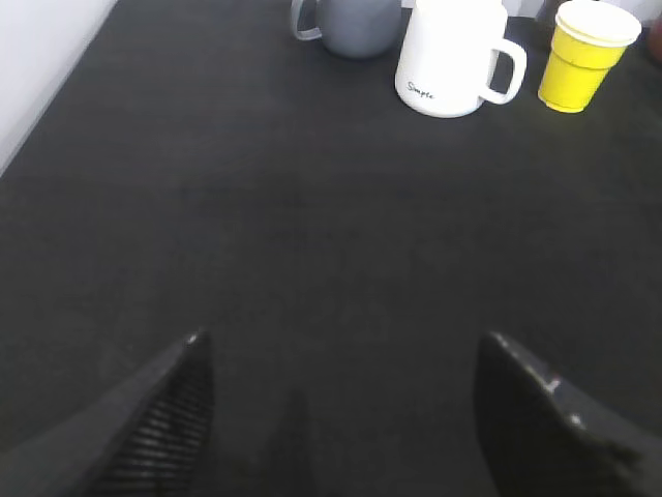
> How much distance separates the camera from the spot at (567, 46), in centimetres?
43.1 centimetres
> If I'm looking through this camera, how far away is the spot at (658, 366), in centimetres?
32.3 centimetres
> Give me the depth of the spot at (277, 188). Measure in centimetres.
39.6 centimetres
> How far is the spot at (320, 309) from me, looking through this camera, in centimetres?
33.1 centimetres
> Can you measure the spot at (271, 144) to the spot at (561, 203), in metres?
0.237 metres
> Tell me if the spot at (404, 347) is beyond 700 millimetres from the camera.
no
